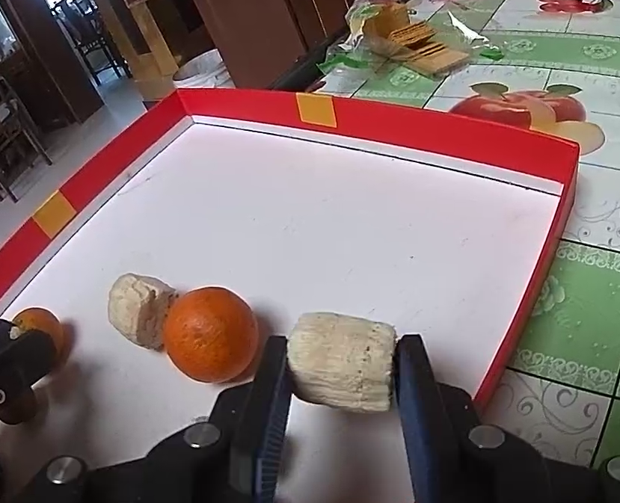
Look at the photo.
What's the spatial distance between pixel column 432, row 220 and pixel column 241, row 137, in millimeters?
That's roughly 142 millimeters.

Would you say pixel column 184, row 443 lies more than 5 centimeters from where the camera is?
yes

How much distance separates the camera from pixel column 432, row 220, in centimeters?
Roughly 18.1 centimeters from the viewpoint.

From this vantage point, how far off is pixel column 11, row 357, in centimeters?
Close to 14.0 centimeters.

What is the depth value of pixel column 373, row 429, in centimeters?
About 13.2 centimeters from the camera.

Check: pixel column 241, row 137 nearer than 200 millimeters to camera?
no

